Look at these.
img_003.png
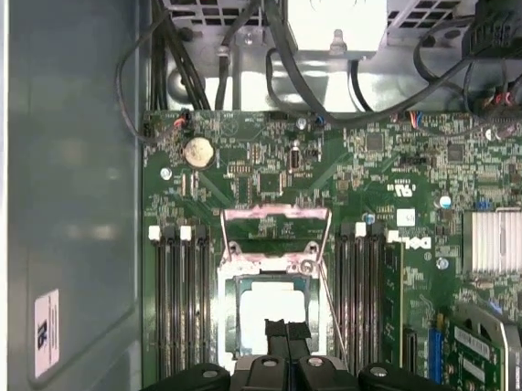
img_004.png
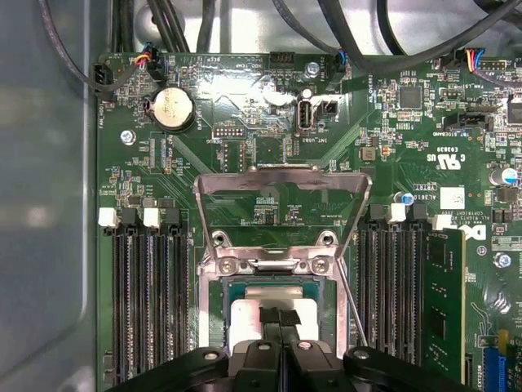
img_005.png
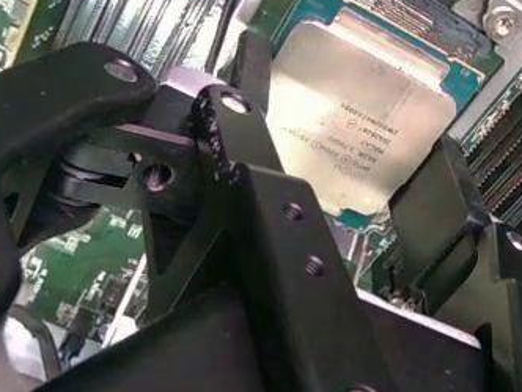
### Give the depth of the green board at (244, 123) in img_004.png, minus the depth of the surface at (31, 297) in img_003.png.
33 mm

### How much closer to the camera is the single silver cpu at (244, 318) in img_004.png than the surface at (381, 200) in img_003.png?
99 mm

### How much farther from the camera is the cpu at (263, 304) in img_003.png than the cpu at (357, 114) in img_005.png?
106 mm

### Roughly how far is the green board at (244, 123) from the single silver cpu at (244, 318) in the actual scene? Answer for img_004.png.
around 97 mm

